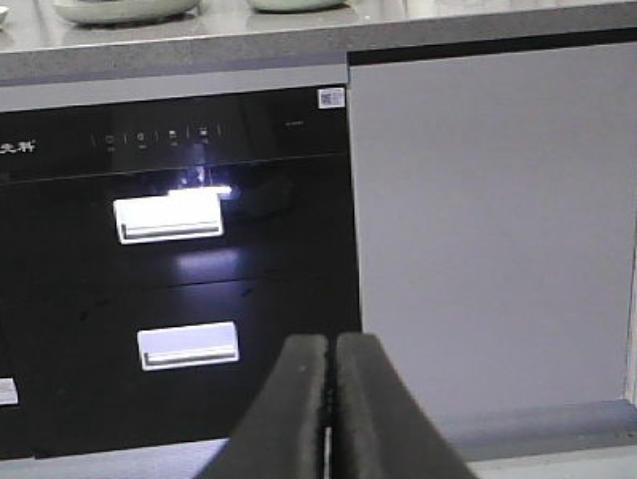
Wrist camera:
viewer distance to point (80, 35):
1.22 m
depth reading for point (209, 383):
1.41 m
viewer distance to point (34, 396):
1.40 m
